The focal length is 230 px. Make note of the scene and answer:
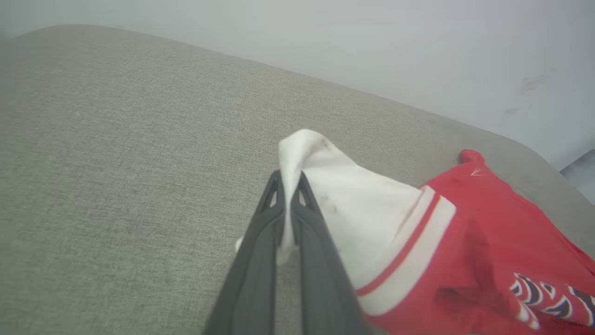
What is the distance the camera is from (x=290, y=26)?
52.1 centimetres

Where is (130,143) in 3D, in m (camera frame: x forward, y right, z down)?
(0.195, -0.144, -0.015)

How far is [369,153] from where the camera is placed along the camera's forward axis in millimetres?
281

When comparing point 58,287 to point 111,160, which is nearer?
point 58,287

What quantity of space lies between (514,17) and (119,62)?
0.817m

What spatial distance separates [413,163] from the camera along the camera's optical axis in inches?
11.59

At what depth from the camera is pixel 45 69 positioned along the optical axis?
236mm

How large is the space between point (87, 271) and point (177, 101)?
179 millimetres

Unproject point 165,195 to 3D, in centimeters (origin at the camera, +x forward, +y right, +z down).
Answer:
(17.2, -9.9, 2.7)

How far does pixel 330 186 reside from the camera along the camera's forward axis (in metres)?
0.105

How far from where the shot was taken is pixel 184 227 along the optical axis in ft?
0.529

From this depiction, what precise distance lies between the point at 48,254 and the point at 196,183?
97mm

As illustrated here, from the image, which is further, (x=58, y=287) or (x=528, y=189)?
(x=528, y=189)

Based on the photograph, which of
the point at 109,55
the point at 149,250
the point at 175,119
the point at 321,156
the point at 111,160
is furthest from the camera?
the point at 109,55

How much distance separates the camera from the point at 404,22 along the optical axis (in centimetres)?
51.9

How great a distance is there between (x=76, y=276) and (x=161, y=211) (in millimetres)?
58

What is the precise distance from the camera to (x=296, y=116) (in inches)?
11.56

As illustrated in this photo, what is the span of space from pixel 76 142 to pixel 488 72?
33.78 inches

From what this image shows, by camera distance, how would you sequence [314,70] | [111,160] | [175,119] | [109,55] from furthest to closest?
[314,70], [109,55], [175,119], [111,160]

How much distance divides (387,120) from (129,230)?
1.167ft

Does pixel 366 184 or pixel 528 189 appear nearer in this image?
pixel 366 184

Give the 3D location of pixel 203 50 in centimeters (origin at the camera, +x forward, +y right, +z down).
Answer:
(39.0, -15.9, -19.0)

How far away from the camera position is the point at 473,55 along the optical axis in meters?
0.571
